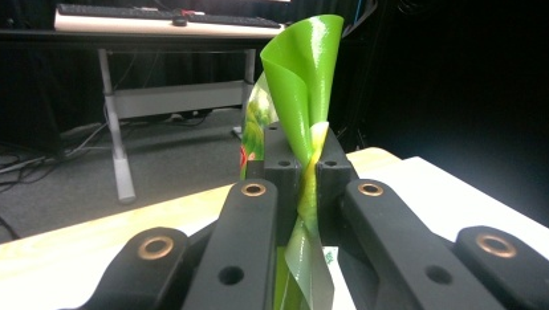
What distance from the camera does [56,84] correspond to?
5.090 feet

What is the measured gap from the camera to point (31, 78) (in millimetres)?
1174

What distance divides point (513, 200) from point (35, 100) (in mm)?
1823

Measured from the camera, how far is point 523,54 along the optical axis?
800 mm

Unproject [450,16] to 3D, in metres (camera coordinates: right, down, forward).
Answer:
(0.605, -0.478, 0.976)

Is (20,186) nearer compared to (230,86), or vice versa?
(20,186)

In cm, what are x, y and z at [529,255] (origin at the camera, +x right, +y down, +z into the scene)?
(5.0, 2.0, 5.5)

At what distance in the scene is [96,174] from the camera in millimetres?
1454

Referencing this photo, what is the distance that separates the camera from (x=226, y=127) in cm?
207.7

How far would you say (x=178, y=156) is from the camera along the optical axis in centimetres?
167.6

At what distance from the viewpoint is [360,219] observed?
2.69 inches

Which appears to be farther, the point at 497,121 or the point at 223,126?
the point at 223,126

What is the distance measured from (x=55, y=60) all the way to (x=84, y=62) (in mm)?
130

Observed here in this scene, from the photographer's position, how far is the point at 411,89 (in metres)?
1.150

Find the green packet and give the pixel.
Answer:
(304, 88)

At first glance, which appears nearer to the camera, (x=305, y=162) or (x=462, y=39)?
(x=305, y=162)

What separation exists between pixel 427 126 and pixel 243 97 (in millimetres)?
1102

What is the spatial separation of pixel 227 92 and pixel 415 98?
1.070 metres
